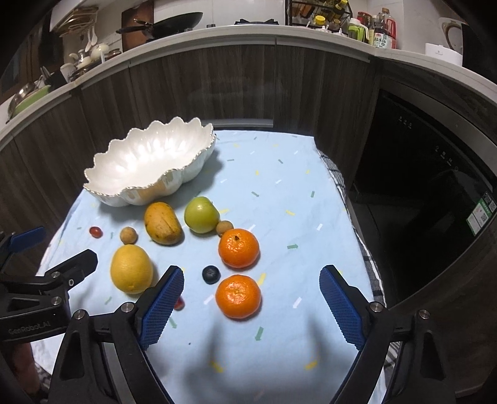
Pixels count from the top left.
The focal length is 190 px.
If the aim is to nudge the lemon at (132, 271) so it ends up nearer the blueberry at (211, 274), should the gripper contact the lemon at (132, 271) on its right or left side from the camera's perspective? left
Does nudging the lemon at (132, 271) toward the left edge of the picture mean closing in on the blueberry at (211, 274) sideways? no
